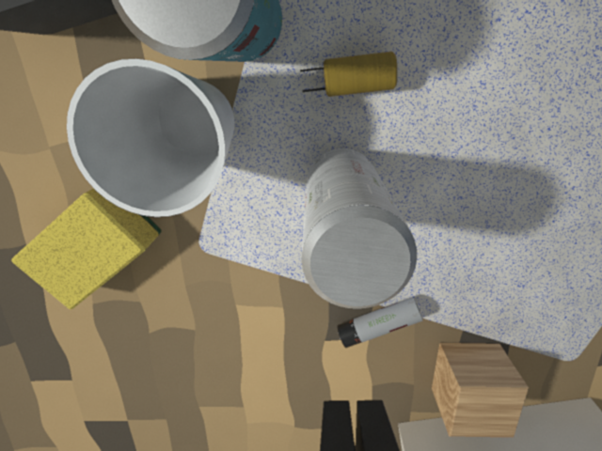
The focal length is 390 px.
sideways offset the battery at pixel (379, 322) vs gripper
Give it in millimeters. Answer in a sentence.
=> The sideways correction needed to align the end effector with the battery at pixel (379, 322) is 46 mm to the right.
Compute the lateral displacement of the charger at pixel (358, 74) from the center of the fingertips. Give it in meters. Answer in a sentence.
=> Relative to the jaws, the side-to-side position of the charger at pixel (358, 74) is 0.019 m to the right.
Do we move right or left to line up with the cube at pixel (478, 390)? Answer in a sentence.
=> Relative to the end effector, the cube at pixel (478, 390) falls on the right.
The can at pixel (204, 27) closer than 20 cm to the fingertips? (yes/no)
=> yes
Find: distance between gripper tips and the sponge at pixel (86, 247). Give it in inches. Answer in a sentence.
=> The distance separating the sponge at pixel (86, 247) from the fingertips is 9.8 in.
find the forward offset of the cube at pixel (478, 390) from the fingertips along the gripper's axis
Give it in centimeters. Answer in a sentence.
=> The cube at pixel (478, 390) lies ahead of the gripper tips, along the gripper axis, by 16.3 cm.
